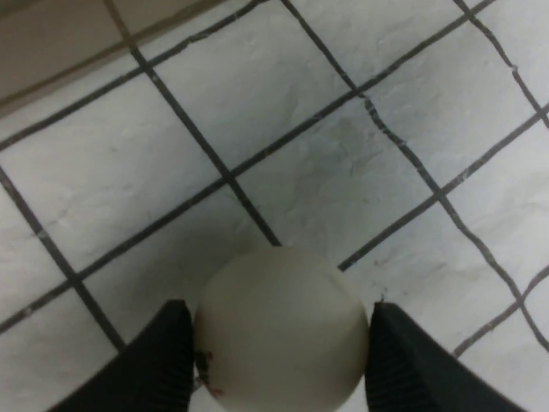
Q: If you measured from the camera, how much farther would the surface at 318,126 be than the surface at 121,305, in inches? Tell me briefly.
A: 1.1 in farther.
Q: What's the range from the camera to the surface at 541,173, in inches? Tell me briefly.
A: 7.0 in from the camera.
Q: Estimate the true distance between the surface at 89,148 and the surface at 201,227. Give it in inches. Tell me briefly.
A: It comes to 1.5 in.
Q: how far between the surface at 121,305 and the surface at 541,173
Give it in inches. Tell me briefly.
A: Roughly 5.7 in in a straight line.
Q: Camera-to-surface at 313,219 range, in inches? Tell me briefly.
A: About 6.1 in from the camera.
